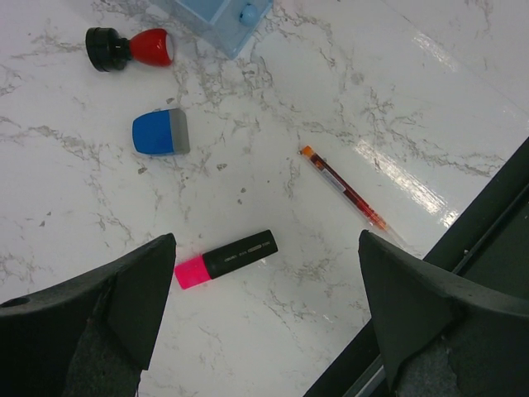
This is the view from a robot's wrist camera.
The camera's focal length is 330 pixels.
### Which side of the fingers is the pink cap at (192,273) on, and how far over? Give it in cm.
7.5 left

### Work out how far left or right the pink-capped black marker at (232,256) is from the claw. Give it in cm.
3.4 left

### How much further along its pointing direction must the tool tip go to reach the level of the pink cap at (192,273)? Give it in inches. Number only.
2.7

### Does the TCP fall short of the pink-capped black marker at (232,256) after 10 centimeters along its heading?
Nope.

